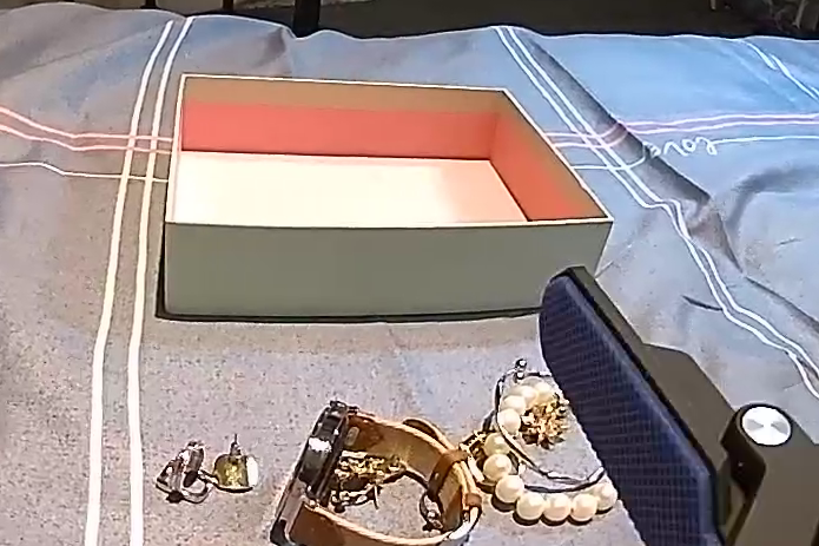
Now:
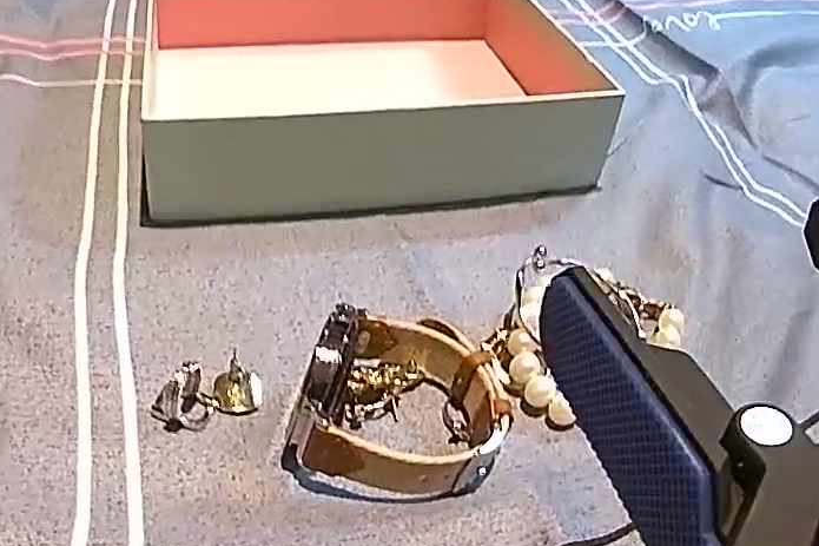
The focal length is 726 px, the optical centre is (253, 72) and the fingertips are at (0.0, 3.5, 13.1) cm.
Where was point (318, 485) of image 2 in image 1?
out of view
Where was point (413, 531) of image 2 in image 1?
out of view
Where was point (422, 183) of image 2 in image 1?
[418, 295]
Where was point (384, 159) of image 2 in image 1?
[384, 272]
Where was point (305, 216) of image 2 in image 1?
[309, 319]
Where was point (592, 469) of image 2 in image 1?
out of view
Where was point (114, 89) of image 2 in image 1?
[138, 184]
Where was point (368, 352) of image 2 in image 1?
[356, 445]
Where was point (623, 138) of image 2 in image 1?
[610, 262]
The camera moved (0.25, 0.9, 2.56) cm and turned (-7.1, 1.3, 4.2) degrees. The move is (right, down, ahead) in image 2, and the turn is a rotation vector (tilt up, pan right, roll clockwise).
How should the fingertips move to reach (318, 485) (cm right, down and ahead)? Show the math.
Match in image 1: out of view, so can't triangulate
Depth by eye: about 17.2 cm
Right of the camera: about 1.8 cm
Down from the camera: about 11.1 cm
Offset = (right, down, depth) - fingertips = (1.8, 11.1, 17.2) - (0.0, 3.5, 13.1) = (1.8, 7.6, 4.1) cm
Would the fingertips close on that exact spot? no
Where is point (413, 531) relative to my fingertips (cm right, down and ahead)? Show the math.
Match in image 1: out of view, so can't triangulate
Depth by eye: about 14.9 cm
Right of the camera: about 3.9 cm
Down from the camera: about 11.2 cm
Offset = (right, down, depth) - fingertips = (3.9, 11.2, 14.9) - (0.0, 3.5, 13.1) = (3.9, 7.7, 1.8) cm
Would the fingertips close on that exact spot? no
